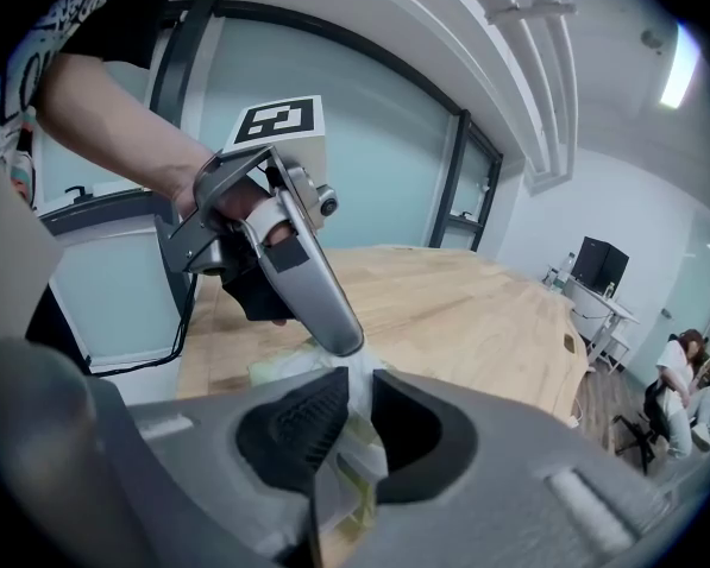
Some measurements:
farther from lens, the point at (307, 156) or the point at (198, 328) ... The point at (198, 328)
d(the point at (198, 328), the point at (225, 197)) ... 21.3 cm
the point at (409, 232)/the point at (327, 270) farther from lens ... The point at (409, 232)
